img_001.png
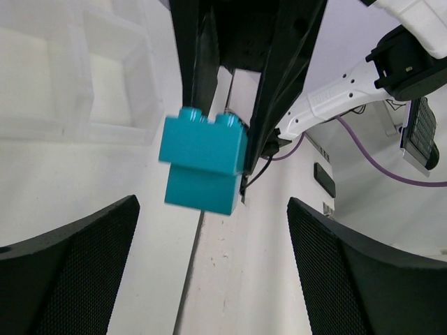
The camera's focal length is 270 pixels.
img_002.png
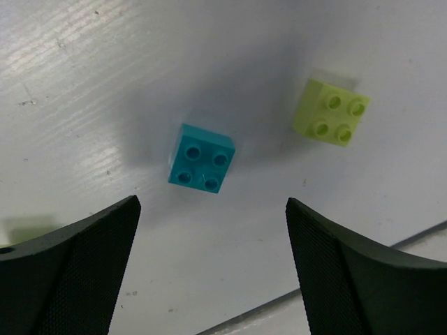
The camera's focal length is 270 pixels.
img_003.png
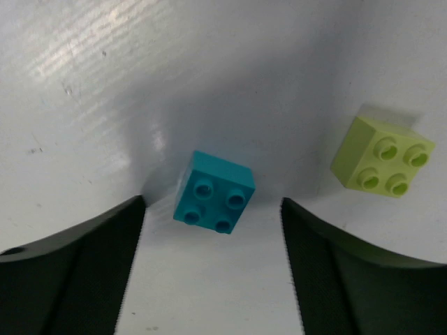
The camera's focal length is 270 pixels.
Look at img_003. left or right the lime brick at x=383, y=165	right
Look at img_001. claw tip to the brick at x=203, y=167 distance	4.7 cm
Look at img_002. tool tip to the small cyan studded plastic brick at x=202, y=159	2.5 cm
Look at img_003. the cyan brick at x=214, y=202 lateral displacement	right by 0.2 cm
